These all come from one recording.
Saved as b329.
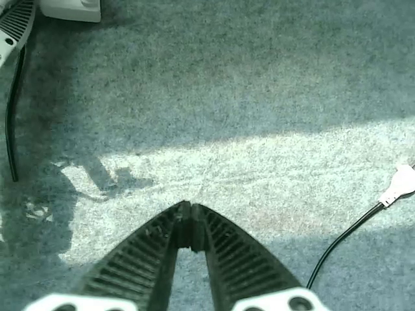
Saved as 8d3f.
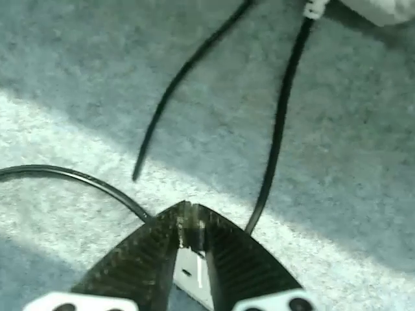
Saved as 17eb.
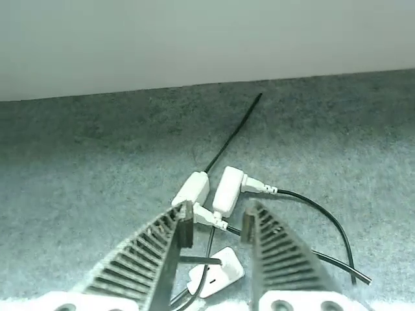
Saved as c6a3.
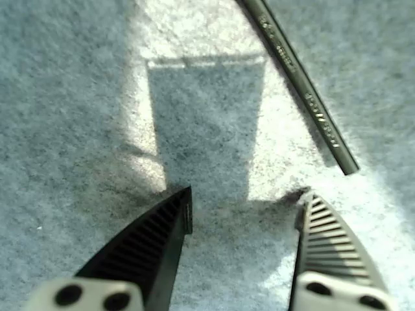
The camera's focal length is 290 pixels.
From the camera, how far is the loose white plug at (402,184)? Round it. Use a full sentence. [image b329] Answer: The estimated depth of the loose white plug at (402,184) from the camera is 10 inches.
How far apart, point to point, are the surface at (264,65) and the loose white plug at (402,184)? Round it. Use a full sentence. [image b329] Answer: From the surface at (264,65) to the loose white plug at (402,184) it is 6 inches.
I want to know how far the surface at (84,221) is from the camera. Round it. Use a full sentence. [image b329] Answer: The surface at (84,221) appears at a camera distance of 10 inches.
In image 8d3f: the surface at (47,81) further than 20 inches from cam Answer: No.
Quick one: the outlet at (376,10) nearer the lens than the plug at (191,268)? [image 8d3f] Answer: Yes.
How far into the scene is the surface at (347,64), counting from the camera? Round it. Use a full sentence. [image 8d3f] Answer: The distance between the lens and the surface at (347,64) is 7 inches.
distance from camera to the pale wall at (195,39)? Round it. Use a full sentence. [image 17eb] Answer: From where the picture was taken, the pale wall at (195,39) is about 13 inches away.
